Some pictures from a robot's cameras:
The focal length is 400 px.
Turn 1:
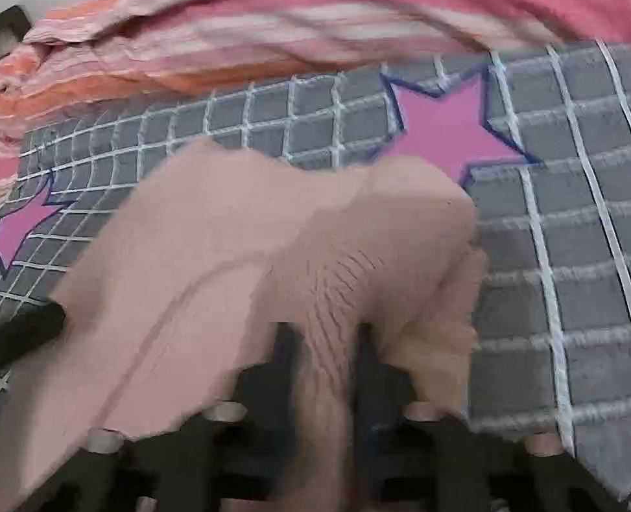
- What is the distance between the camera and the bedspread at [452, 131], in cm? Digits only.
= 25.1
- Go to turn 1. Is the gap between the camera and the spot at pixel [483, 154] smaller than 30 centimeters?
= Yes.
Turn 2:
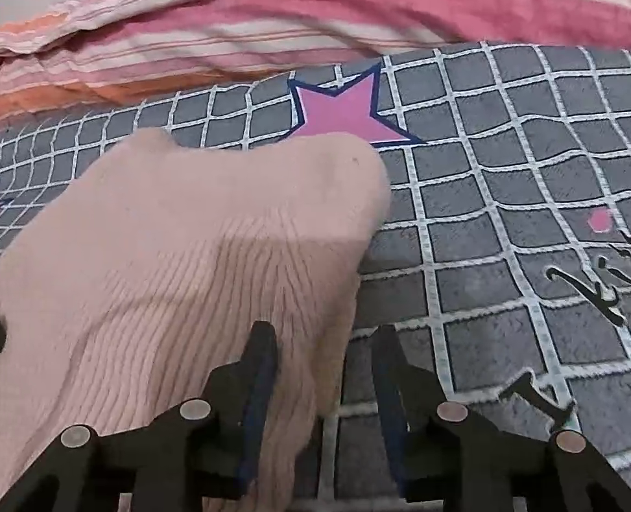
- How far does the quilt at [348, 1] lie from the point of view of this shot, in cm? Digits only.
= 29.7
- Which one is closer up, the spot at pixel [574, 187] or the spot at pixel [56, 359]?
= spot at pixel [56, 359]
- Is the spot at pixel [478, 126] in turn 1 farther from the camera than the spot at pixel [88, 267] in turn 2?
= Yes.
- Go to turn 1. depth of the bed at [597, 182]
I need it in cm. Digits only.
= 19.2
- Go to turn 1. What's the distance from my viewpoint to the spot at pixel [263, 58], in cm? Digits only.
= 33.2
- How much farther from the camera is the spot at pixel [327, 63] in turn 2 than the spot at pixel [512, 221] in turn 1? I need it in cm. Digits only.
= 13.2
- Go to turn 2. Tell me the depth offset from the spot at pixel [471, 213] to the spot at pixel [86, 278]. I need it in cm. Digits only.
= -5.5
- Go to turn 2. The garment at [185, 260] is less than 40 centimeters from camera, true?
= Yes.
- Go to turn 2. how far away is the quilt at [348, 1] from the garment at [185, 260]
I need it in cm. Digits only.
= 27.5
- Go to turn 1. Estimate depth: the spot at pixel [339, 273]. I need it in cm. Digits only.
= 11.4
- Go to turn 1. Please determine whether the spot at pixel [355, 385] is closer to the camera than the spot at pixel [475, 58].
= Yes.
